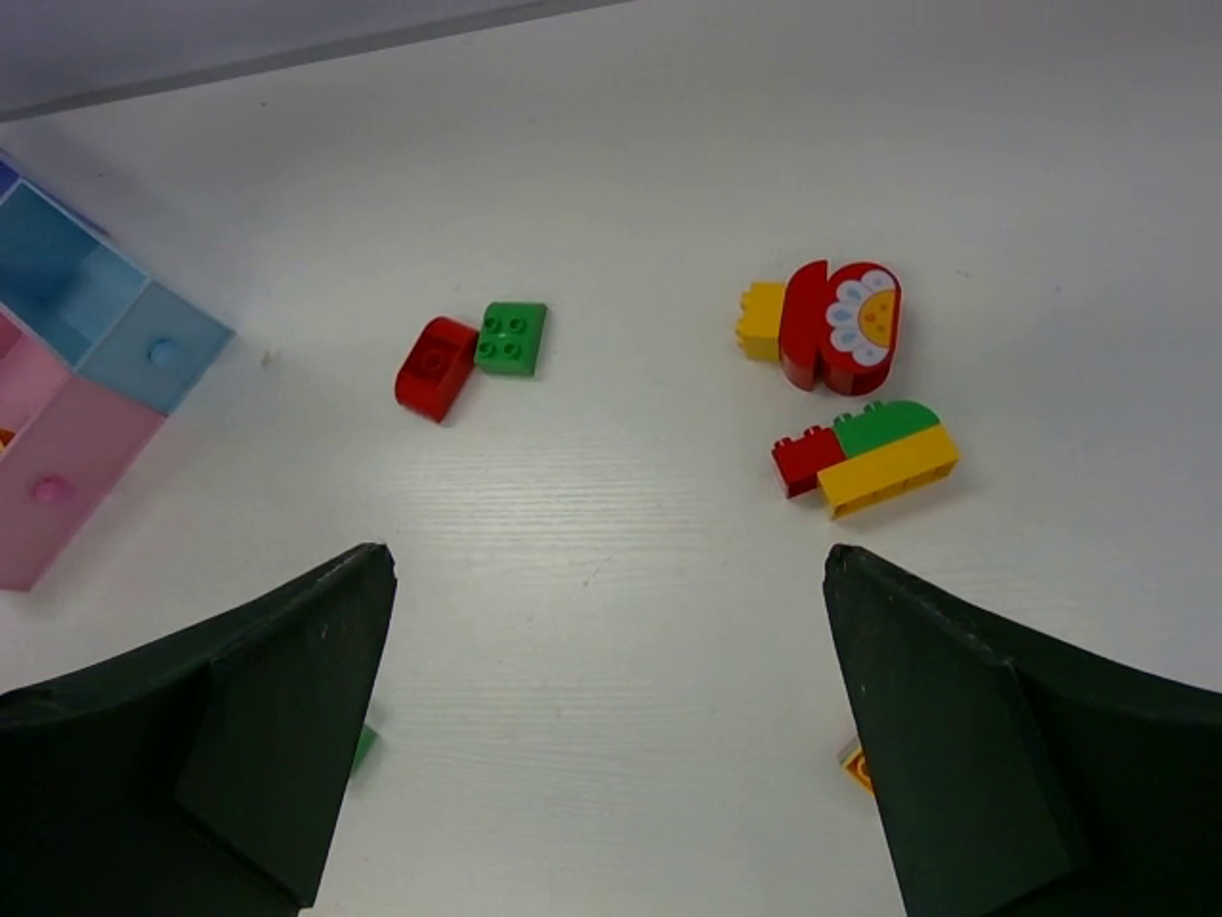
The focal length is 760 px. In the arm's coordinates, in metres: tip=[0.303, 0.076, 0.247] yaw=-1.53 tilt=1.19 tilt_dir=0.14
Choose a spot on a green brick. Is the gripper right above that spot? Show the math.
Green brick: at (510, 333)
Going straight down, the gripper lands at: (727, 648)
Error right in the image ~ -0.117 m
Error up in the image ~ 0.182 m
Image right, in the arm's axes = (cos(yaw), sin(yaw)) = (cos(-1.53), sin(-1.53)) = (0.041, -0.999)
Image up, in the arm's axes = (-sin(yaw), cos(yaw)) = (0.999, 0.041)
Move = error right * image right + error up * image up = -0.117 * (0.041, -0.999) + 0.182 * (0.999, 0.041) = (0.177, 0.124) m
New position = tip + move = (0.303, 0.076) + (0.177, 0.124) = (0.480, 0.200) m
Length of the move = sqrt(0.177**2 + 0.124**2) = 0.216 m
Lined up (within 0.02 m)? 0.216 >= 0.02, so no
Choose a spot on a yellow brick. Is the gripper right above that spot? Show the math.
Yellow brick: at (892, 469)
Going straight down, the gripper lands at: (727, 648)
Error right in the image ~ 0.084 m
Error up in the image ~ 0.079 m
Image right, in the arm's axes = (cos(yaw), sin(yaw)) = (cos(-1.53), sin(-1.53)) = (0.041, -0.999)
Image up, in the arm's axes = (-sin(yaw), cos(yaw)) = (0.999, 0.041)
Move = error right * image right + error up * image up = 0.084 * (0.041, -0.999) + 0.079 * (0.999, 0.041) = (0.082, -0.081) m
New position = tip + move = (0.303, 0.076) + (0.082, -0.081) = (0.385, -0.005) m
Length of the move = sqrt(0.082**2 + (-0.081)**2) = 0.115 m
Lined up (within 0.02 m)? 0.115 >= 0.02, so no
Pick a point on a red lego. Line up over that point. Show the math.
Red lego: at (430, 381)
Going straight down, the gripper lands at: (727, 648)
Error right in the image ~ -0.167 m
Error up in the image ~ 0.156 m
Image right, in the arm's axes = (cos(yaw), sin(yaw)) = (cos(-1.53), sin(-1.53)) = (0.041, -0.999)
Image up, in the arm's axes = (-sin(yaw), cos(yaw)) = (0.999, 0.041)
Move = error right * image right + error up * image up = -0.167 * (0.041, -0.999) + 0.156 * (0.999, 0.041) = (0.149, 0.173) m
New position = tip + move = (0.303, 0.076) + (0.149, 0.173) = (0.452, 0.249) m
Length of the move = sqrt(0.149**2 + 0.173**2) = 0.228 m
Lined up before moving (within 0.02 m)? 0.228 >= 0.02, so no
